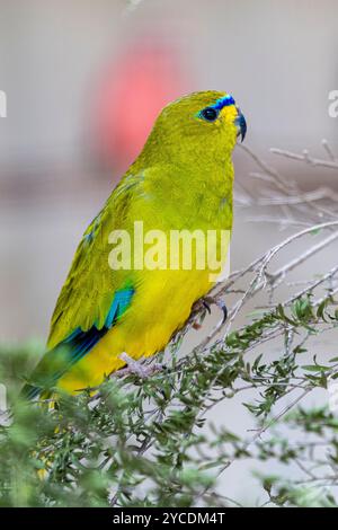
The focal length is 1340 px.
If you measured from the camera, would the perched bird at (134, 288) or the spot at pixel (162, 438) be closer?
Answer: The spot at pixel (162, 438).
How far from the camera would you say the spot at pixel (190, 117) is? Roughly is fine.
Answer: 59 cm.
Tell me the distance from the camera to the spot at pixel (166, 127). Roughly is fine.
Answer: 59 cm.
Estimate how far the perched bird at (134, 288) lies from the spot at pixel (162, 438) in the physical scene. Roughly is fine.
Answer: 15 cm.
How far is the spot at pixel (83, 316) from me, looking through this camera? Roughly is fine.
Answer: 57 cm.
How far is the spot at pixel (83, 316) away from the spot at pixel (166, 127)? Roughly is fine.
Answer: 9 cm.
